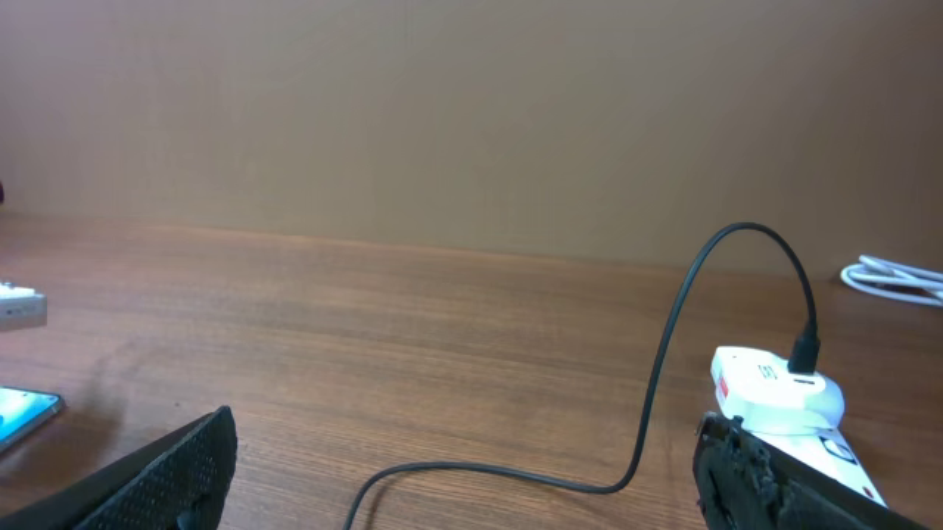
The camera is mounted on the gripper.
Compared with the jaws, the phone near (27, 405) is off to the left.
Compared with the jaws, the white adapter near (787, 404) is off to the right.
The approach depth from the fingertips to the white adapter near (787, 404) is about 16.5 centimetres.
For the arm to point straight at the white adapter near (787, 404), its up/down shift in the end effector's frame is 13.4 centimetres down.
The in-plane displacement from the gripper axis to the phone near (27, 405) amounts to 33.6 centimetres left and 17.7 centimetres down.
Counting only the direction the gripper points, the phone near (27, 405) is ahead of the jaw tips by 20.9 centimetres.
